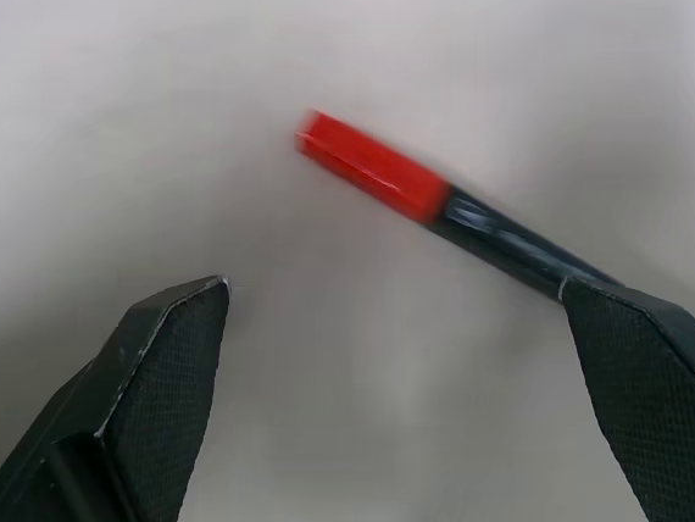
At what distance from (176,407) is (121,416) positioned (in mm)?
13

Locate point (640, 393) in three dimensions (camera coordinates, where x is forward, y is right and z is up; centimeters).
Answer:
(7.3, 4.5, -2.0)

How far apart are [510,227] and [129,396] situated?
0.095m

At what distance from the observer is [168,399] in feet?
0.233

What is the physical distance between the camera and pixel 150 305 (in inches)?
3.01

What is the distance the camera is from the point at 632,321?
0.076 metres

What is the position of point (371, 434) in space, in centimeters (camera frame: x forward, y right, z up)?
(11.6, 0.6, -4.2)

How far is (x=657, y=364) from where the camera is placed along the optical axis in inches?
2.70

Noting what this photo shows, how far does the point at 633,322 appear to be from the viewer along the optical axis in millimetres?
75

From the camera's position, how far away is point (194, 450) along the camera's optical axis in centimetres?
8.0

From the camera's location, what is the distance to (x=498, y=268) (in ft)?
0.438

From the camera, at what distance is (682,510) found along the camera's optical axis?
6.3 centimetres

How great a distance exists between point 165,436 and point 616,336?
7.4 cm

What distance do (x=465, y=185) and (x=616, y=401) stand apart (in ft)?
0.244

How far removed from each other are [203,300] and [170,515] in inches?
1.36

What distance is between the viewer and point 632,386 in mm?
75

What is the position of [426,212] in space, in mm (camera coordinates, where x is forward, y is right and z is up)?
(122, 20, 12)

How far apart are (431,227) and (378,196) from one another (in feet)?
0.052
